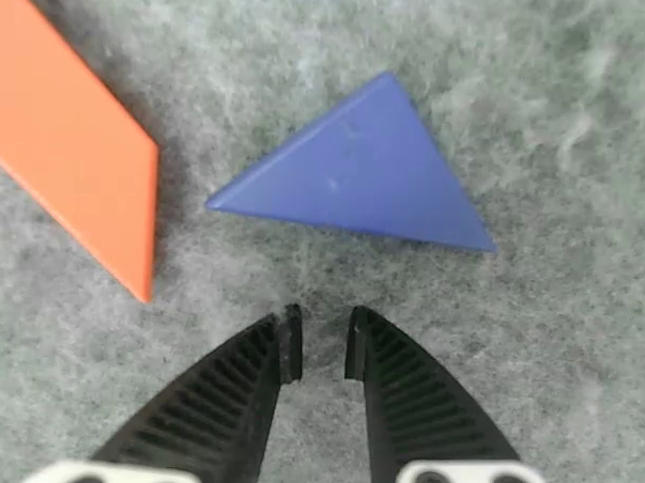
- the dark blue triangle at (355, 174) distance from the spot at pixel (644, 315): 9 cm
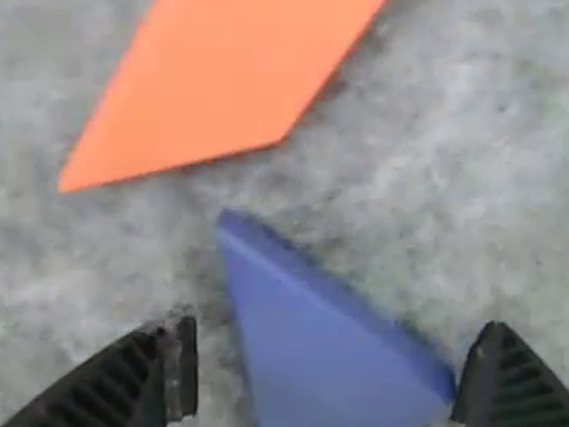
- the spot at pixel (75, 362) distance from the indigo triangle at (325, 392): 5 cm
